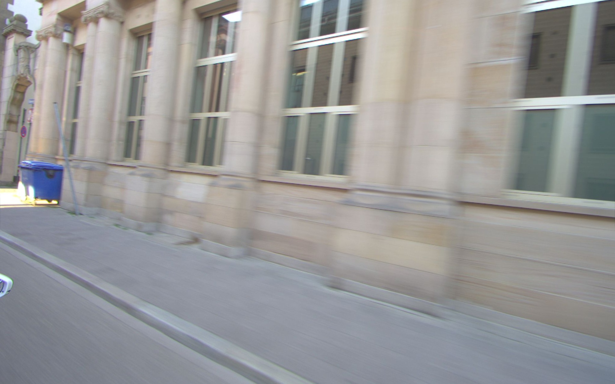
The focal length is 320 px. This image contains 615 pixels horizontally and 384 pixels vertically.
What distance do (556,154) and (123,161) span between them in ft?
34.2

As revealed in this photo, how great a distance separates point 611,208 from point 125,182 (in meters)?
10.2

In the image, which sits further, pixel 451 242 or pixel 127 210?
pixel 127 210

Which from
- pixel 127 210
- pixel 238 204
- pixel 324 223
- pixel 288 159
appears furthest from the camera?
pixel 127 210

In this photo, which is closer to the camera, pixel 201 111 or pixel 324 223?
pixel 324 223

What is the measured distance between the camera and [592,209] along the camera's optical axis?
3814 millimetres

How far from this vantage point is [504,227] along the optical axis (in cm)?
408

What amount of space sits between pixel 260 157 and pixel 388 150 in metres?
2.86

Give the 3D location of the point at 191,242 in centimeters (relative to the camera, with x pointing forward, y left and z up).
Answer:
(704, 263, -89)

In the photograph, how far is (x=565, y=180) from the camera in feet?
13.3

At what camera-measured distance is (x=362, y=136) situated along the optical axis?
4.87 meters

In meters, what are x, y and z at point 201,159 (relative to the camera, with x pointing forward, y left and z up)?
(7.73, 2.63, 0.97)

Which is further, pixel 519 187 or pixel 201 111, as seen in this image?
pixel 201 111

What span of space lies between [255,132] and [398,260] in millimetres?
3672

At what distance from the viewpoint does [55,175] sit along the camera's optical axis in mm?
10184

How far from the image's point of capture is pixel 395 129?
4538 millimetres

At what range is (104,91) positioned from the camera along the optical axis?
368 inches

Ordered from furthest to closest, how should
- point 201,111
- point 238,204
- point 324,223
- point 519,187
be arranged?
point 201,111
point 238,204
point 324,223
point 519,187

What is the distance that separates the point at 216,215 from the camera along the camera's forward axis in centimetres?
620

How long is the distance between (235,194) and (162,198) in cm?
289

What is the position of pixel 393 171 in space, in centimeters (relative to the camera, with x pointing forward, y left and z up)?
(459, -123, 40)

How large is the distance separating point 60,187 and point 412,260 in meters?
11.4

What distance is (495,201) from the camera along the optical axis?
13.5 feet
